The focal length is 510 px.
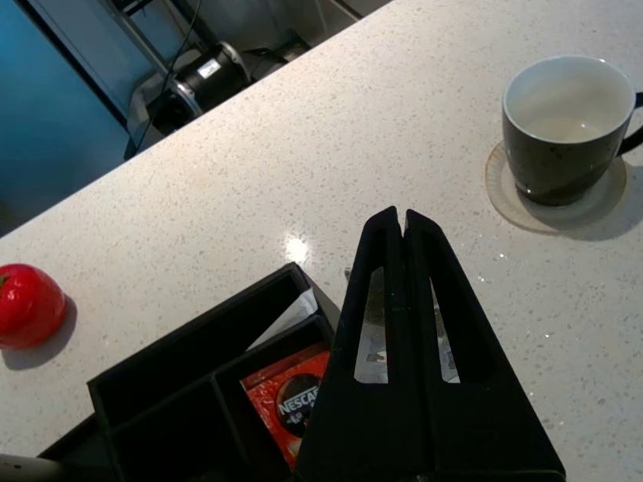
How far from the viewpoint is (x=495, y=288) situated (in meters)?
0.40

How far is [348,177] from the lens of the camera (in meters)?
0.50

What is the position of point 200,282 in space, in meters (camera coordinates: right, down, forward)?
(-0.111, 0.039, 0.480)

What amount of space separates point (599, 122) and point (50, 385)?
502mm

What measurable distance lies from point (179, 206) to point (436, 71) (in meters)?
0.31

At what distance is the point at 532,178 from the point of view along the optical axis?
390mm

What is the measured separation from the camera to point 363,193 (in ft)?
1.59

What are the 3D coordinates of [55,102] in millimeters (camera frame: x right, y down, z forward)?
(-722, -379, 1442)

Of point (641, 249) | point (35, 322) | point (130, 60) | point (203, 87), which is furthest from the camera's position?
point (130, 60)

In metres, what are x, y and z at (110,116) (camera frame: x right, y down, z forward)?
(-0.631, -0.374, 1.582)

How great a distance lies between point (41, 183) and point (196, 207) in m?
1.26

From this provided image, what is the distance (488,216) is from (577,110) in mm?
112

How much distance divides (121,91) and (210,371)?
1.51 meters

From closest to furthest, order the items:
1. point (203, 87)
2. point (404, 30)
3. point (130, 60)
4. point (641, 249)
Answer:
point (641, 249) < point (404, 30) < point (203, 87) < point (130, 60)

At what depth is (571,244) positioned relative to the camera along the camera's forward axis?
39.8 cm

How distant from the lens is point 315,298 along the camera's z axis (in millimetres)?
323

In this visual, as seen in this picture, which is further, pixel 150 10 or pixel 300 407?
pixel 150 10

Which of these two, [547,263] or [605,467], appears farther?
[547,263]

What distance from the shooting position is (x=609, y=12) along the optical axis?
52.0 cm

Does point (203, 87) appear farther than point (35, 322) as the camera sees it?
Yes

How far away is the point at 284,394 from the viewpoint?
33.6cm

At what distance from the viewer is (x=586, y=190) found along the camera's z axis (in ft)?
1.31
